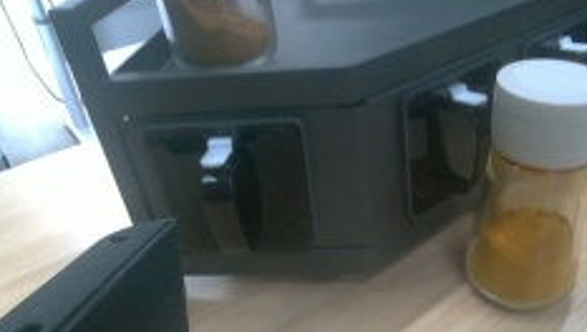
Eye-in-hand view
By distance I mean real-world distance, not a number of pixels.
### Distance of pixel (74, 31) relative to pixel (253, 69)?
around 78 millimeters

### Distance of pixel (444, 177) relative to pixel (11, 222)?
around 314 millimeters

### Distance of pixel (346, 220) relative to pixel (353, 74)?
around 80 millimeters

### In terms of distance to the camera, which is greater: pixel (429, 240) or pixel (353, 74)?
pixel (429, 240)

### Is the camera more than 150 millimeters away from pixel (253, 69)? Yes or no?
yes

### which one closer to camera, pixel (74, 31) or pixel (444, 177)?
pixel (74, 31)

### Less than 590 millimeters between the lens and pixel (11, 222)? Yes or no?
yes

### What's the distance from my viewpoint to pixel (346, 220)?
around 287 millimeters

